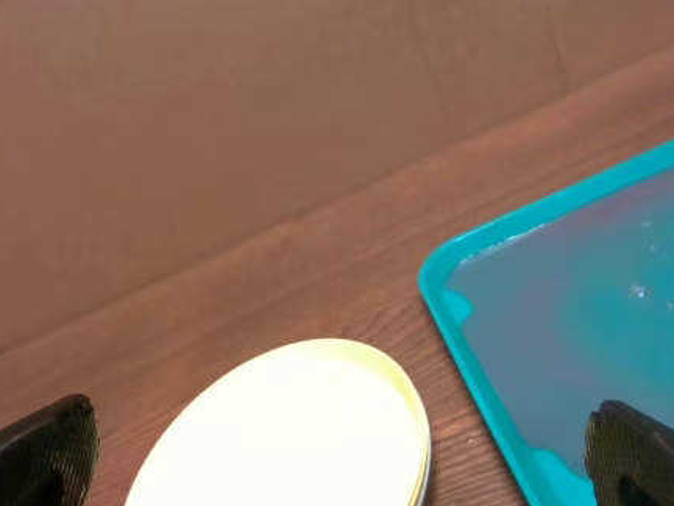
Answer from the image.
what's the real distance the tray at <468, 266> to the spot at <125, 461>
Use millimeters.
About 301 millimeters.
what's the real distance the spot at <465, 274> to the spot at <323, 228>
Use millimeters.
About 214 millimeters.
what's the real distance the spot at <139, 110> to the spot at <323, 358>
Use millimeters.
About 374 millimeters.
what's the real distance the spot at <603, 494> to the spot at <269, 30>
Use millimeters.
About 535 millimeters.
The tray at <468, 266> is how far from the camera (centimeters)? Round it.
Roughly 40 centimeters.
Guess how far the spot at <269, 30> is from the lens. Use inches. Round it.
The depth is 21 inches.
